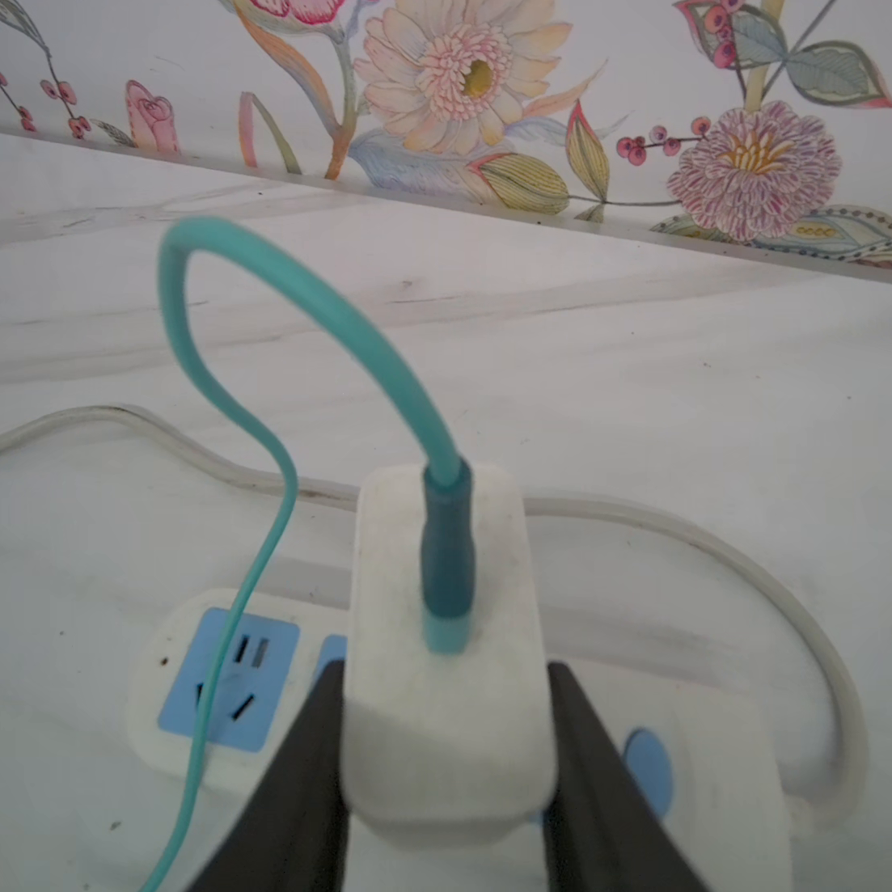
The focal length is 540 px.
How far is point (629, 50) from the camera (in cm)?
30.8
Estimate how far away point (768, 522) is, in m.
0.223
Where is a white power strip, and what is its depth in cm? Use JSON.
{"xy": [725, 816], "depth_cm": 14.3}
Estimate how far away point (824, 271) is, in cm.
33.0
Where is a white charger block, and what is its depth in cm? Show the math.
Pixel: (445, 725)
Endpoints: (348, 656), (545, 656)
Apparent span = 545 - 348 = 197 px
True span: about 2.9 cm
Distance from the camera = focal length * true span / apparent span = 540 * 2.9 / 197 = 7.9 cm
